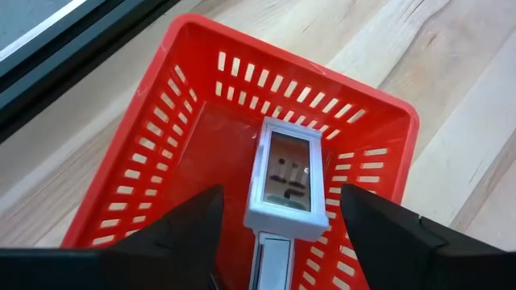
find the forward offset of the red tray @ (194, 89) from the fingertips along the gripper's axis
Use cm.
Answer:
4.6
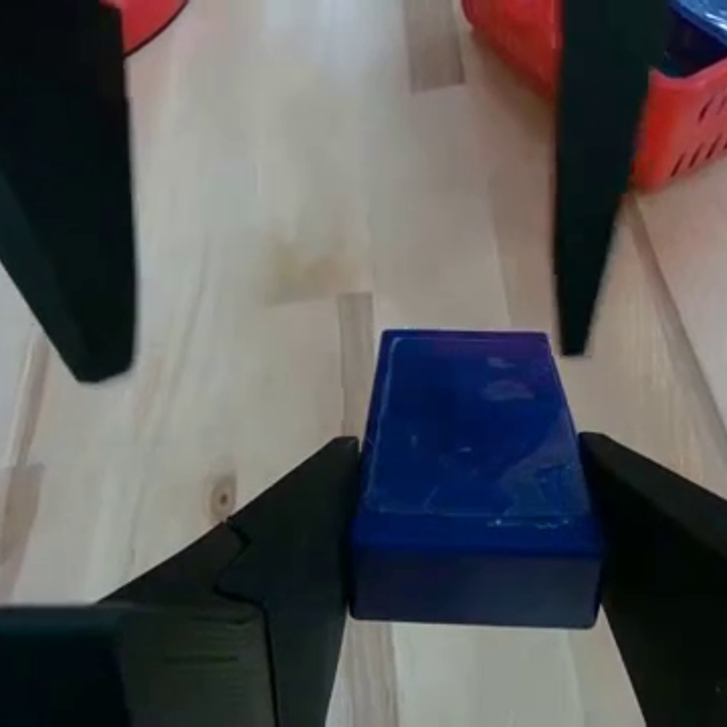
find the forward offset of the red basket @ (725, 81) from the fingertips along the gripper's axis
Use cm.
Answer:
10.2
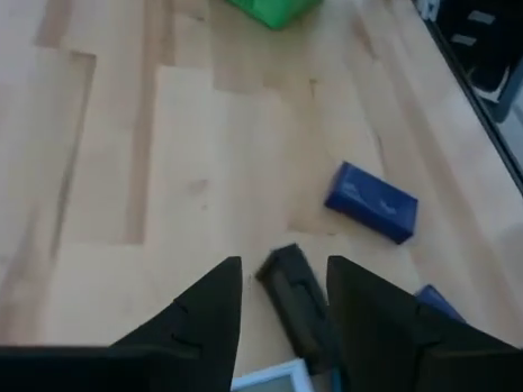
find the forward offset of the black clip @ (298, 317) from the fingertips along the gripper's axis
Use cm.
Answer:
5.8
